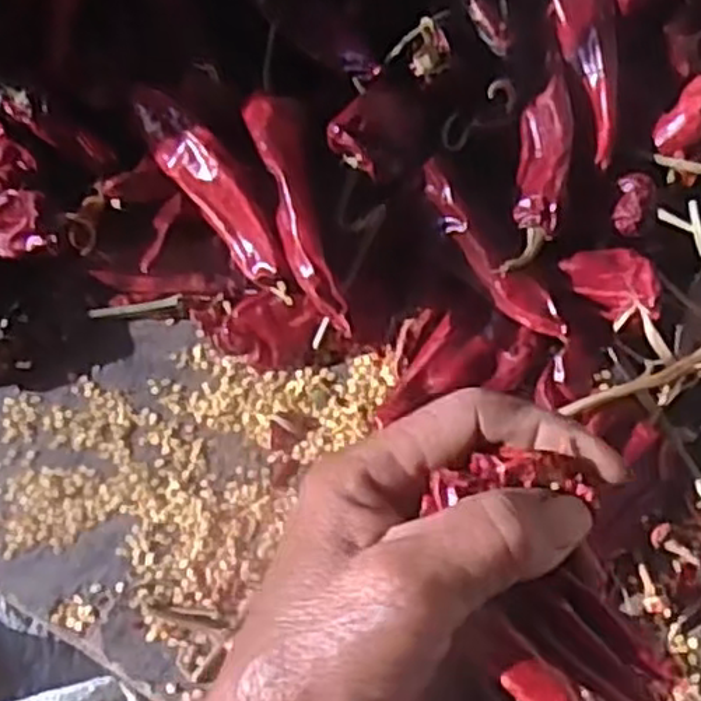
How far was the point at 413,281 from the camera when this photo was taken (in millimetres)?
387

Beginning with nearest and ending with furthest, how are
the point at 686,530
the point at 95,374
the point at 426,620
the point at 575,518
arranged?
1. the point at 426,620
2. the point at 575,518
3. the point at 686,530
4. the point at 95,374

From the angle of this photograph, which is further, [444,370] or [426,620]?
[444,370]

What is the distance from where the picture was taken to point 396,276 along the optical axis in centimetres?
38.9

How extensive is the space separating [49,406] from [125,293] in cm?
6.2

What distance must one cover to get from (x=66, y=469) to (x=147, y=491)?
0.036 metres

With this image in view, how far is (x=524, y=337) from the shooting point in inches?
14.71

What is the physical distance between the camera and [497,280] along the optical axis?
362 mm

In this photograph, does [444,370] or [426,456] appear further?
[444,370]

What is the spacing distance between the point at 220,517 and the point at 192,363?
7.5 centimetres

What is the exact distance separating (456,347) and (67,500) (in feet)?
0.561

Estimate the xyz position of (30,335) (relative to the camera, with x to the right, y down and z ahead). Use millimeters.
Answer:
(-145, -7, 417)

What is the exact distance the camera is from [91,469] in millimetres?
382

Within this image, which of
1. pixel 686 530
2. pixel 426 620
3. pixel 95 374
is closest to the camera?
pixel 426 620

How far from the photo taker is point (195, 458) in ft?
1.260

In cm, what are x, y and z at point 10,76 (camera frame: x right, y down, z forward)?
(-14.2, -11.4, 38.4)

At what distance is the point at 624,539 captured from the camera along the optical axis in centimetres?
35.5

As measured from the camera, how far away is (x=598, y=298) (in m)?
0.366

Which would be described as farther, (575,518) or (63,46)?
(63,46)

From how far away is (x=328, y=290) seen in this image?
0.349 metres

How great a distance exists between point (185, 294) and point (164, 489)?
9.1 cm

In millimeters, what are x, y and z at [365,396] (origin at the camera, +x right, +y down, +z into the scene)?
(7, 20, 395)

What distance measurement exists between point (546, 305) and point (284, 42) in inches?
6.19
